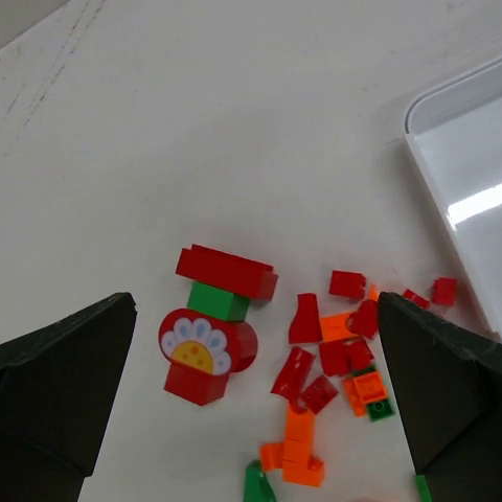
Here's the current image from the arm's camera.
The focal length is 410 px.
Given that the green lego brick at pixel (225, 305) won't move, must the tiny green lego at pixel (381, 410) go left or right to reach it?
Answer: Left.
Starting from the tiny green lego at pixel (381, 410), which way in the image do you go to reach the green lego brick at pixel (225, 305): up or down?
Answer: Up.
In the robot's view, is the green lego brick at pixel (225, 305) narrower than 3.6 cm?
Answer: Yes.
